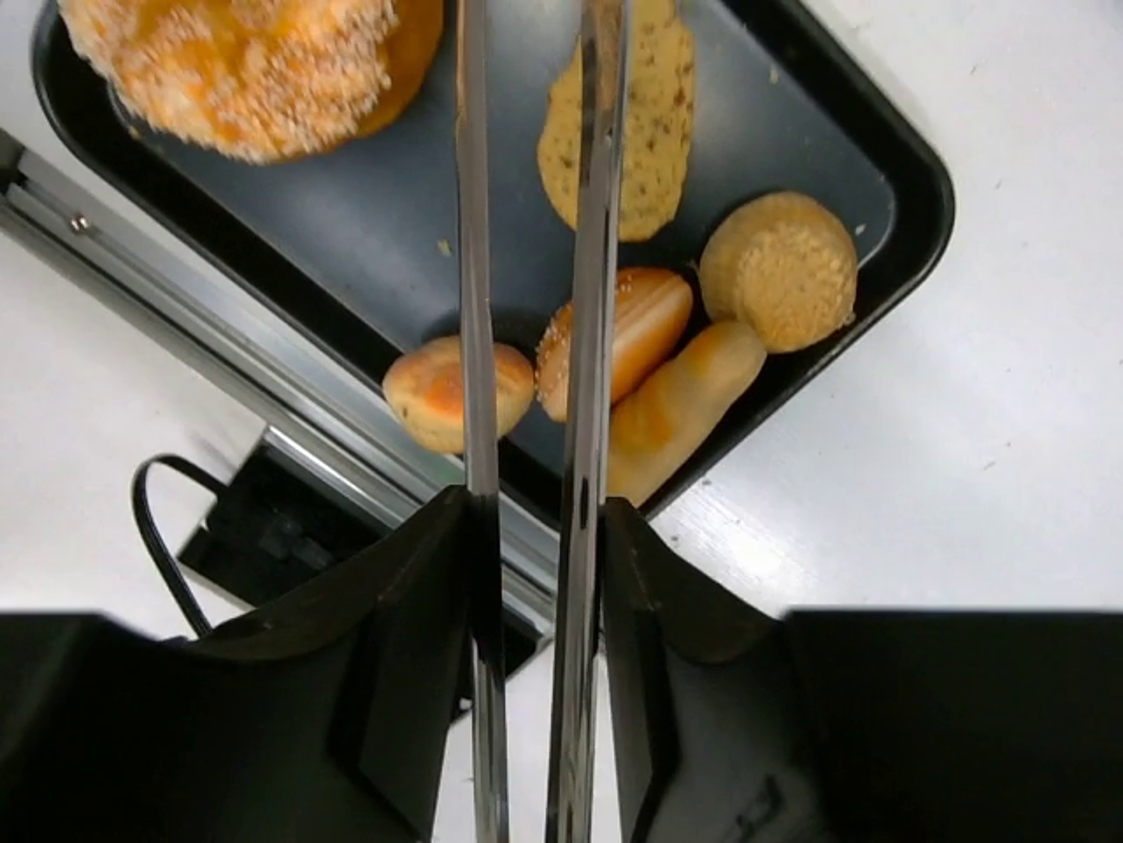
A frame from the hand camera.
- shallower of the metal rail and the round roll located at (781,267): The round roll.
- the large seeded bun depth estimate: 22.7 centimeters.
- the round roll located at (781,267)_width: 6.4 centimeters.
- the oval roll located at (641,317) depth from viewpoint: 28.0 centimeters.
